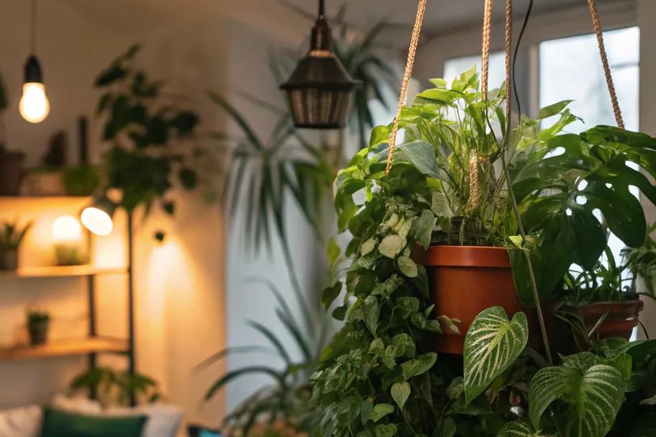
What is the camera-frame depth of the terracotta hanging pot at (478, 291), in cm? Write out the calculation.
Opposite edges: (460, 245), (460, 355)
Real span across the view ≈ 18.1 cm
Apparent span = 355 − 245 = 110 px
Focal length ≈ 1150 px
Depth = focal length × real span ÷ apparent span = 1150 × 18.1 ÷ 110 = 189.2 cm
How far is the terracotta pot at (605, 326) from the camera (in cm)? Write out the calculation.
Opposite edges: (576, 332), (638, 323)
Real span across the view ≈ 10.6 cm
Apparent span = √((638 − 576)² + (332 − 323)²) = 63 px
Depth = focal length × real span ÷ apparent span = 1150 × 10.6 ÷ 63 = 193.5 cm
